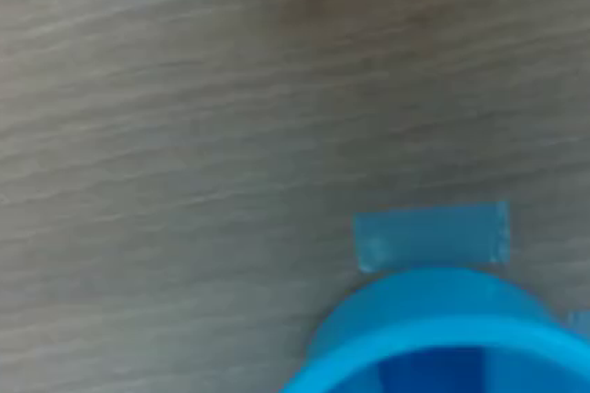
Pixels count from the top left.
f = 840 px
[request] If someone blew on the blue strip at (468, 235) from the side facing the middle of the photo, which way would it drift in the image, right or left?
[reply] right
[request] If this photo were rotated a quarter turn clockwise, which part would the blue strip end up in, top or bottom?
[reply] bottom
